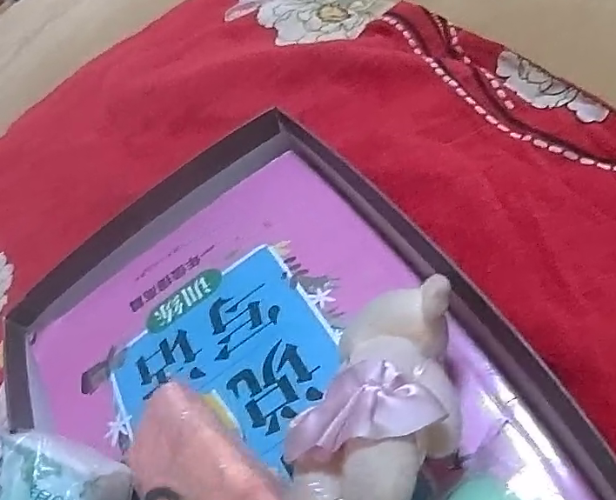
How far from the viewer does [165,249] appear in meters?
0.33

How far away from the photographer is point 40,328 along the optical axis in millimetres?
325

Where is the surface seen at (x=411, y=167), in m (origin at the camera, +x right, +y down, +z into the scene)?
(0.054, -0.046, 0.285)

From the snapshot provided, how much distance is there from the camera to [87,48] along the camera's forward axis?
70.5 cm

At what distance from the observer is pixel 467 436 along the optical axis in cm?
19.3

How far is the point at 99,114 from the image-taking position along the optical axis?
19.84 inches

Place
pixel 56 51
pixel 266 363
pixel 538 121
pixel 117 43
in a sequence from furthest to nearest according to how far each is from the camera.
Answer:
pixel 56 51
pixel 117 43
pixel 538 121
pixel 266 363

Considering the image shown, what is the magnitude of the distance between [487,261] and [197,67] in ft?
1.03

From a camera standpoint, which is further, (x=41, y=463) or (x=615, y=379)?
(x=615, y=379)

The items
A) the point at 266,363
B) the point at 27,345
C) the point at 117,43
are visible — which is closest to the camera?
the point at 266,363

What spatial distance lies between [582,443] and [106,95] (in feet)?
1.68

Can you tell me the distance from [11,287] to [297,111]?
0.26m

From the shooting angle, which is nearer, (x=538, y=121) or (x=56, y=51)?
(x=538, y=121)

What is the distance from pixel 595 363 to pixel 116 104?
1.506 feet

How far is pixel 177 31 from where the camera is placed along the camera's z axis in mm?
540

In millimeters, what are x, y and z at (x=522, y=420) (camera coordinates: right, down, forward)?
(83, 62, 188)

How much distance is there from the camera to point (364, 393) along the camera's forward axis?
16.3 cm

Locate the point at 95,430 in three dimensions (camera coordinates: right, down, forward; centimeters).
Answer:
(-11.7, 9.4, 26.5)

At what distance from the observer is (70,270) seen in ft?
1.07

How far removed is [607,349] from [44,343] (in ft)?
1.05

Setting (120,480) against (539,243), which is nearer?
(120,480)

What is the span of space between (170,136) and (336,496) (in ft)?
1.10

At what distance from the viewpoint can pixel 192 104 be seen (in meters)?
0.42
